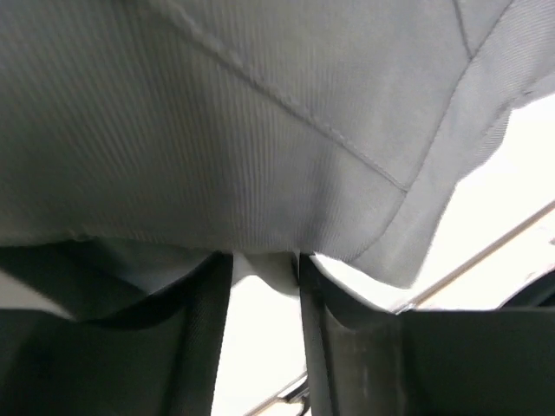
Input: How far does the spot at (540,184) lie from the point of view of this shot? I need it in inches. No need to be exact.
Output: 12 in
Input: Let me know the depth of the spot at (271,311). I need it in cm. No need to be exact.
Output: 22 cm
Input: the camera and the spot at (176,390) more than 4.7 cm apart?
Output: yes
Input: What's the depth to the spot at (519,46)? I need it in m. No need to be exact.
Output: 0.10 m
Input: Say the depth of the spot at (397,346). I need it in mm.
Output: 36 mm
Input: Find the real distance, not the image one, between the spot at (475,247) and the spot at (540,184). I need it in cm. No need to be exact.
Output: 9 cm
